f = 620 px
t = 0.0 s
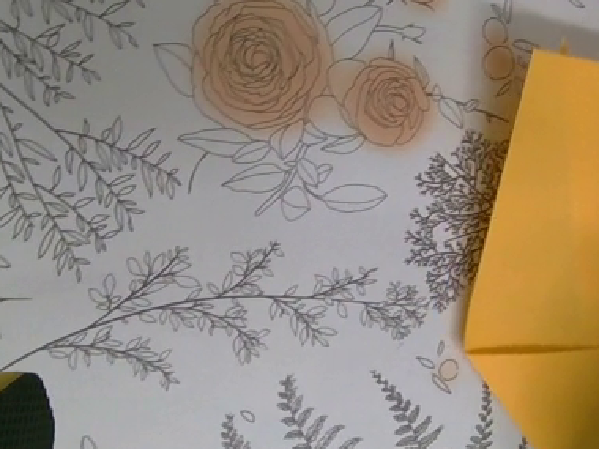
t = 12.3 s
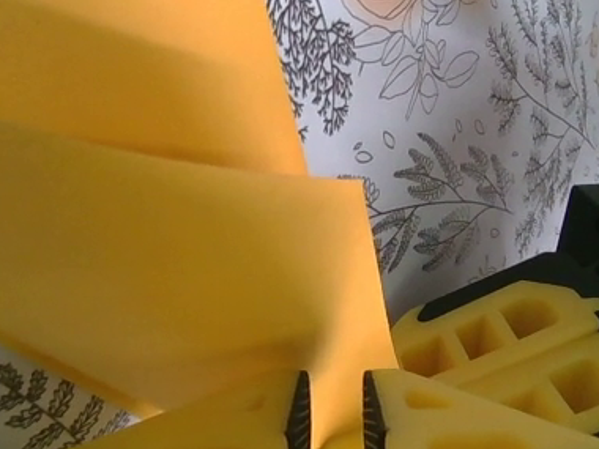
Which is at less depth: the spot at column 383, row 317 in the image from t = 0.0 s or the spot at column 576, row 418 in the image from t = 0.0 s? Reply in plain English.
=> The nearer one is the spot at column 383, row 317 in the image from t = 0.0 s.
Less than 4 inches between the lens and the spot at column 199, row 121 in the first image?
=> No.
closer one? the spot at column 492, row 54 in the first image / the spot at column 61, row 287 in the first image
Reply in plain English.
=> It looks like the spot at column 61, row 287 in the first image is nearer.
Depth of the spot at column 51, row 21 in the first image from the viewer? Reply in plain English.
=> The camera is 5.8 inches from the spot at column 51, row 21 in the first image.
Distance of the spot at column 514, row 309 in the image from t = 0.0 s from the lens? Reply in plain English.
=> About 8.1 inches.
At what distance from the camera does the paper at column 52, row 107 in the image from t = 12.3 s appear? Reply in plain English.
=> It's 2.8 inches away.
